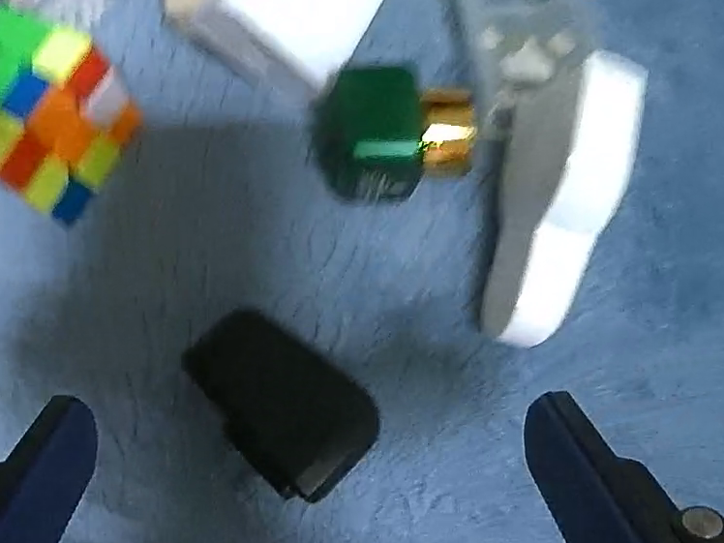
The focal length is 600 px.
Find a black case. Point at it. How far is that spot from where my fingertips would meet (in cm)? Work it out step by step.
Where the fingertips would meet: at (317, 398), depth ≈ 12.9 cm
Black case: at (281, 415), depth ≈ 15.4 cm
Forward = object depth - fingertip depth = 15.4 - 12.9 = 2.5 cm
Right of the fingertips ≈ -1.0 cm
Down from the fingertips ≈ 1.2 cm
Distance = √(forward² + right² + down²) = √(2.5² + (-1.0)² + 1.2²) = 2.9 cm
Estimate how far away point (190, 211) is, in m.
0.198
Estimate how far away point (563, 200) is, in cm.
14.4
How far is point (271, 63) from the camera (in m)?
0.187
